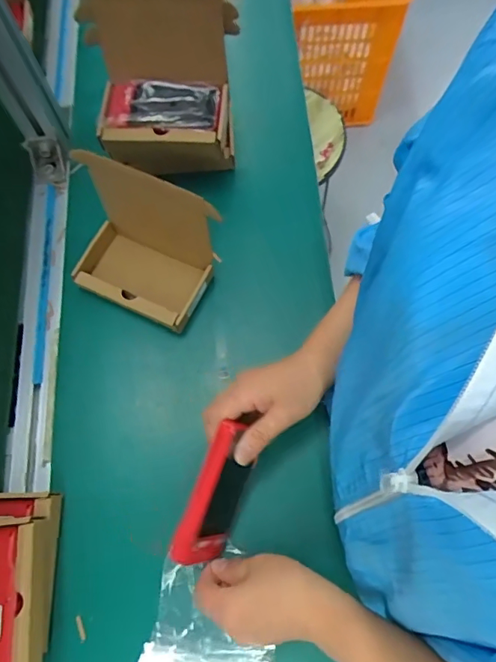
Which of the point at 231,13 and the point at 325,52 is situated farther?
the point at 325,52

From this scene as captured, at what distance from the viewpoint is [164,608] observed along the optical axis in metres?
0.428

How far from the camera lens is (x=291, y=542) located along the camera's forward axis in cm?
44.3

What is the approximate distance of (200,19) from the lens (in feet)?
1.694

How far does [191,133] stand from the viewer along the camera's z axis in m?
0.515

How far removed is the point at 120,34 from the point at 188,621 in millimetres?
607

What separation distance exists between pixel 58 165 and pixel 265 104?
0.880ft

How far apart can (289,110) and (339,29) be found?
1.053 metres

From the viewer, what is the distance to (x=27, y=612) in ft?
1.251

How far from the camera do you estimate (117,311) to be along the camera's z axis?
53.0 cm

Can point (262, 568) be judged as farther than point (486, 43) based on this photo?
Yes

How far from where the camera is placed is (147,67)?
588 millimetres

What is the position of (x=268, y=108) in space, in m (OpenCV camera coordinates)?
(0.025, -0.275, 0.591)

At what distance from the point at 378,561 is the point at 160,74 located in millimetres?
594

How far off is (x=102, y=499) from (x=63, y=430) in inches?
3.20

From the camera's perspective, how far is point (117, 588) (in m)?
0.439

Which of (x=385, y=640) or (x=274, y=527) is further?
(x=274, y=527)

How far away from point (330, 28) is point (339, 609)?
1.534 metres

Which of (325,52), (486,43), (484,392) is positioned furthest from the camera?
(325,52)

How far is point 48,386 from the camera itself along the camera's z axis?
1.641ft

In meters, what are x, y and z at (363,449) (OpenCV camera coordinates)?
(0.068, 0.070, 0.282)

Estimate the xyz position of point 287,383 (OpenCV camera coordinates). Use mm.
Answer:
(33, 44, 404)

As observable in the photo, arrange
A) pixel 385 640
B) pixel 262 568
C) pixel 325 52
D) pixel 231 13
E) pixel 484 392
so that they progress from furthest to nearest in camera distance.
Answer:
pixel 325 52, pixel 231 13, pixel 262 568, pixel 385 640, pixel 484 392
